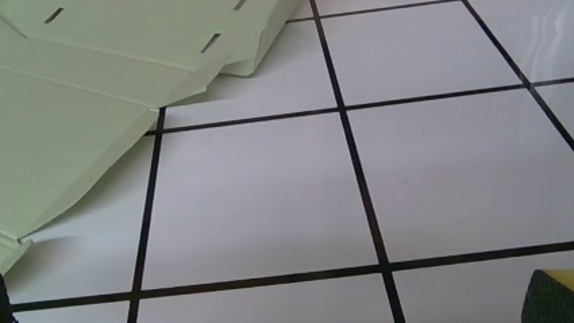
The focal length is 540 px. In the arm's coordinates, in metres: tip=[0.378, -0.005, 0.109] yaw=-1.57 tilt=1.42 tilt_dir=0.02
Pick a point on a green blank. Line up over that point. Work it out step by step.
Green blank: at (65, 73)
Going straight down, the gripper lands: below the picture
Error right in the picture ≈ -0.139 m
Error up in the picture ≈ 0.243 m
Picture right, in the arm's axes = (cos(yaw), sin(yaw)) = (cos(-1.57), sin(-1.57)) = (0.001, -1.000)
Picture up, in the arm's axes = (-sin(yaw), cos(yaw)) = (1.000, 0.001)
Move = error right × picture right + error up × picture up = -0.139 × (0.001, -1.000) + 0.243 × (1.000, 0.001) = (0.243, 0.139) m
Target = tip + move = (0.378, -0.005) + (0.243, 0.139) = (0.621, 0.134) m
Distance to move = √(0.243² + 0.139²) = 0.280 m
Lined up before moving (within 0.02 m)? 0.280 ≥ 0.02, so no
